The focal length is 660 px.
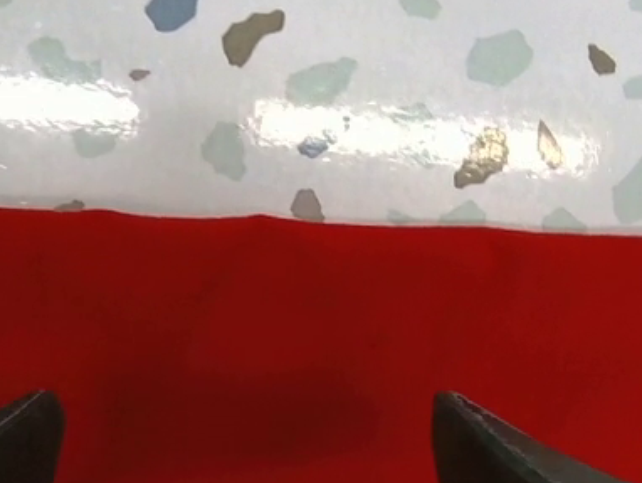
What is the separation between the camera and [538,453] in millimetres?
104

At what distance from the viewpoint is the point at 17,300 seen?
0.17m

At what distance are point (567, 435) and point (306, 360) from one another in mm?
82

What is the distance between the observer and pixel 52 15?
6.82 inches

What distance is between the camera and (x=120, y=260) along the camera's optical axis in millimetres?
177

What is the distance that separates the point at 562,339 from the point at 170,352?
0.11 meters

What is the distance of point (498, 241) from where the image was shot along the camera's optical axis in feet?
0.63

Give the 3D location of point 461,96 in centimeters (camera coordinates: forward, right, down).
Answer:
(19.1, 3.9, -4.0)

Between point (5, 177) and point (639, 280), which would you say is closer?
point (5, 177)

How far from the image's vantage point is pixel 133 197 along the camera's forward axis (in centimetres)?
17.9

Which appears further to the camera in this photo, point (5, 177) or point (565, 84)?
point (565, 84)

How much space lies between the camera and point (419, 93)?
189mm

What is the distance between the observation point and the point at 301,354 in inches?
7.32

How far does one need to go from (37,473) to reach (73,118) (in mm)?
94

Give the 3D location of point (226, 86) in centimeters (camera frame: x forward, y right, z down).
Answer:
(18.1, -2.6, -4.2)

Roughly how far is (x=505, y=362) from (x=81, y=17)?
15.2cm

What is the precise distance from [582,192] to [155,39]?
12.8cm

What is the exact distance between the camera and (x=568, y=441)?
196mm

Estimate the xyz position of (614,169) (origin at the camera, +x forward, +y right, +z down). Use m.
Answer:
(0.198, 0.085, -0.021)

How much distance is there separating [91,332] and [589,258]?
0.14m
